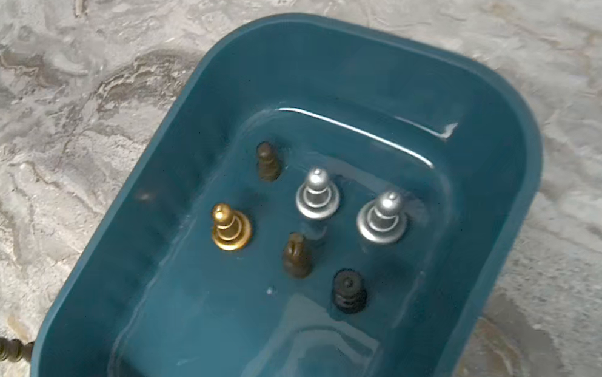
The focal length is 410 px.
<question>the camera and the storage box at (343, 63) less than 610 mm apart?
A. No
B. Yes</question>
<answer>B. Yes</answer>
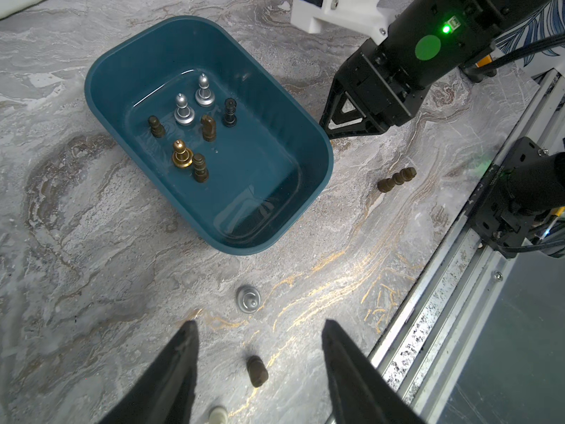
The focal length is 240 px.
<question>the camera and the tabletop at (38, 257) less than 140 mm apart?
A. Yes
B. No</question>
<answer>B. No</answer>
